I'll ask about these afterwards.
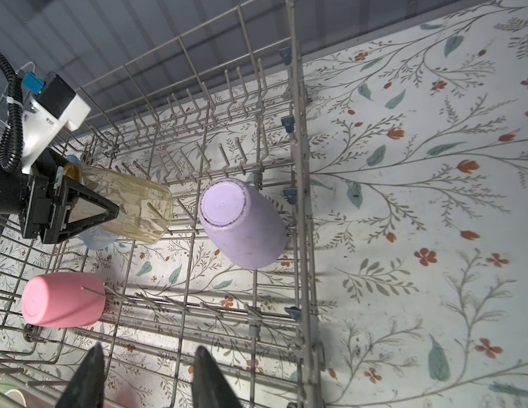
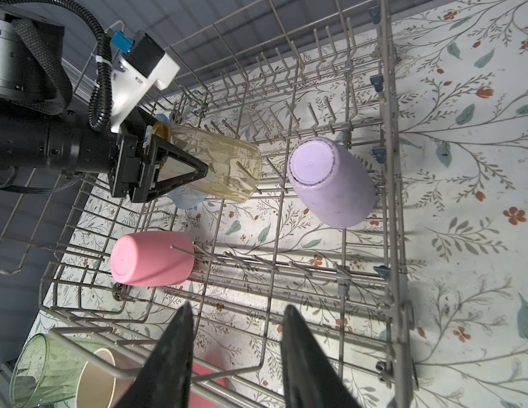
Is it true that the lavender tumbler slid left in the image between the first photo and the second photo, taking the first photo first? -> no
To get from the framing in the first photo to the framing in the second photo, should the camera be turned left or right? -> left
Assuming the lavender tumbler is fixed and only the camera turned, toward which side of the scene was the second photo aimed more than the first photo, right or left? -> left
